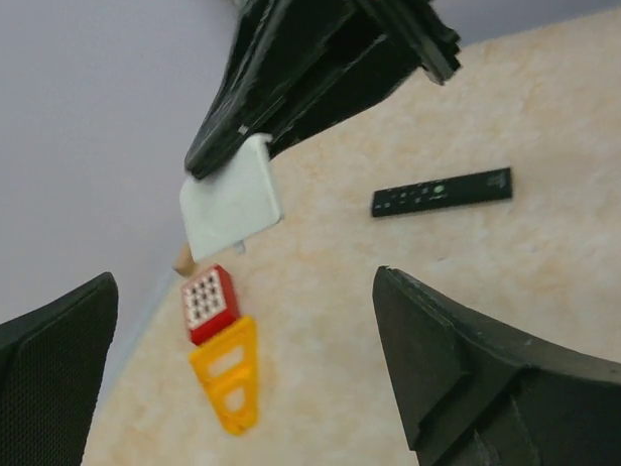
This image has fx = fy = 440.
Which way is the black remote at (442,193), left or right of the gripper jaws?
right

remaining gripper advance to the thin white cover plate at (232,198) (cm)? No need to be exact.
around 3 cm

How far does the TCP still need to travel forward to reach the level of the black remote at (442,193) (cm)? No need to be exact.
around 25 cm

